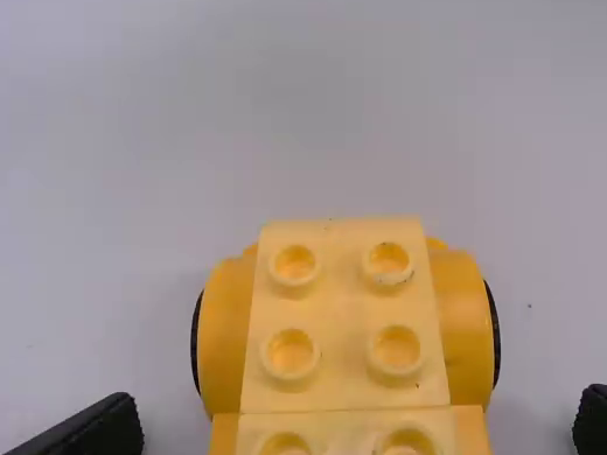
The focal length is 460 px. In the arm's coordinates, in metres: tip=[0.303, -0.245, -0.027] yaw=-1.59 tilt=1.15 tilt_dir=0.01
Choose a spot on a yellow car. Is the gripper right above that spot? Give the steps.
Yellow car: at (346, 314)
Going straight down, the gripper lands at: (357, 414)
Error right in the picture: about 0.000 m
Error up in the picture: about 0.006 m
Picture right, in the arm's axes = (cos(yaw), sin(yaw)) = (cos(-1.59), sin(-1.59)) = (-0.019, -1.000)
Picture up, in the arm's axes = (-sin(yaw), cos(yaw)) = (1.000, -0.019)
Move = error right * picture right + error up * picture up = 0.000 * (-0.019, -1.000) + 0.006 * (1.000, -0.019) = (0.006, 0.000) m
Target = tip + move = (0.303, -0.245) + (0.006, 0.000) = (0.309, -0.245) m
Distance to move = sqrt(0.006^2 + 0.000^2) = 0.006 m
Lined up (within 0.02 m)? 0.006 < 0.02, so yes
